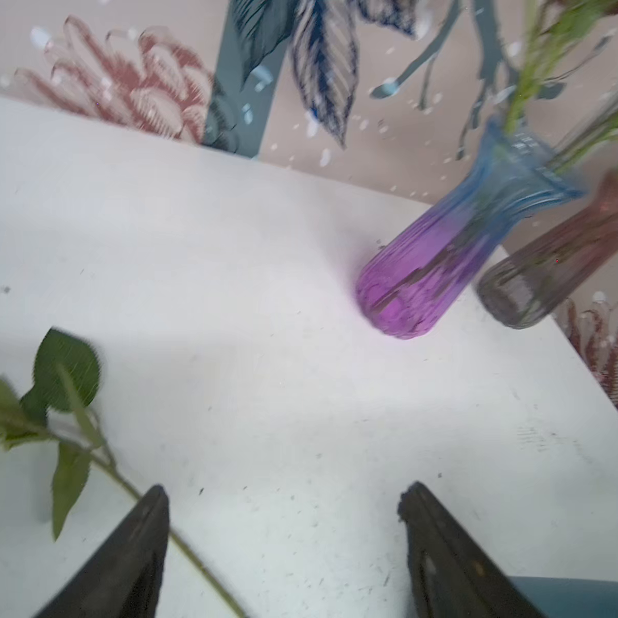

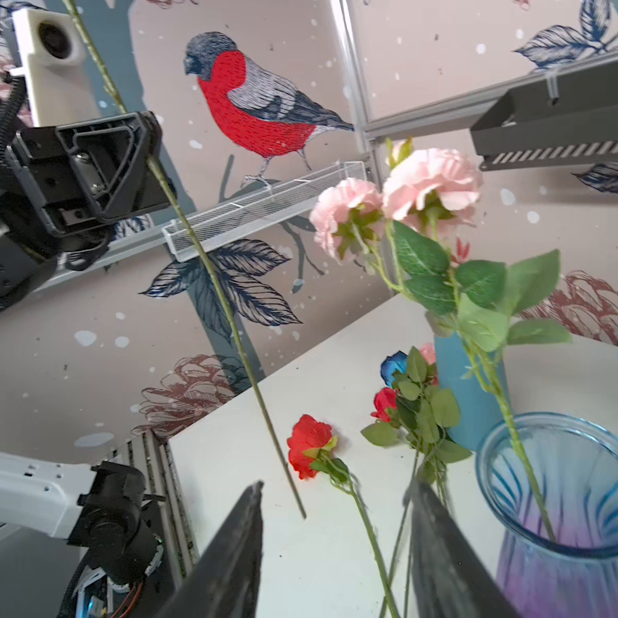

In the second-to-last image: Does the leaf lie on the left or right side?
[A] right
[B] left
B
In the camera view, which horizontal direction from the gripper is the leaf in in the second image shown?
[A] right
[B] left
A
